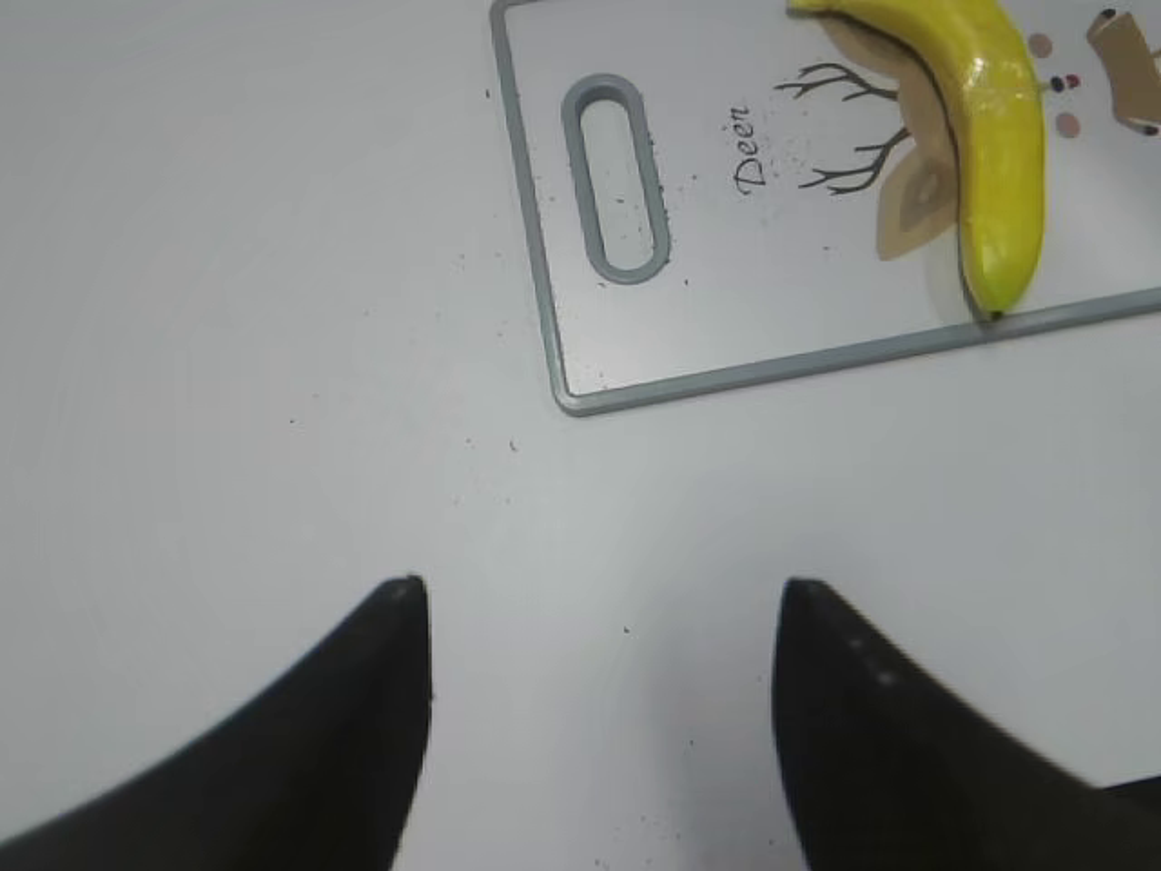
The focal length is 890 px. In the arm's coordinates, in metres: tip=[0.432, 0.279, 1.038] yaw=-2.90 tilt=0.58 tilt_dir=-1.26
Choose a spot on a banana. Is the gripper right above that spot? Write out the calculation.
Banana: pixel (973, 53)
Going straight down, the gripper lands at: (623, 623)
Offset right in the picture ≈ 0.154 m
Offset up in the picture ≈ 0.246 m
Picture right, in the arm's axes = (cos(yaw), sin(yaw)) = (cos(-2.90), sin(-2.90)) = (-0.971, -0.239)
Picture up, in the arm's axes = (-sin(yaw), cos(yaw)) = (0.239, -0.971)
Move = offset right * picture right + offset up * picture up = 0.154 * (-0.971, -0.239) + 0.246 * (0.239, -0.971) = (-0.091, -0.276) m
New position = tip + move = (0.432, 0.279) + (-0.091, -0.276) = (0.341, 0.003) m
Length of the move = sqrt((-0.091)^2 + (-0.276)^2) = 0.291 m
Lined up (within 0.02 m)? 0.291 >= 0.02, so no
